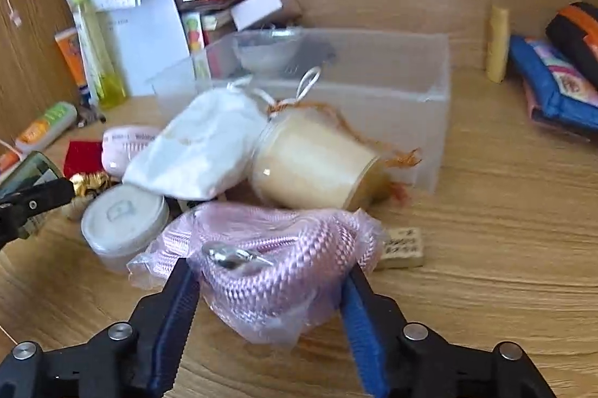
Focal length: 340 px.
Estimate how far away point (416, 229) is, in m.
0.19
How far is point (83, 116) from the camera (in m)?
0.45
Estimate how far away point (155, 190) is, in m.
0.21
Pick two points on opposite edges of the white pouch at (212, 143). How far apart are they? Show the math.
True size ≈ 9.0 cm
Edge pixels: (162, 194), (256, 101)
Size in the image = √((256 - 162)² + (194 - 101)²) = 132 px
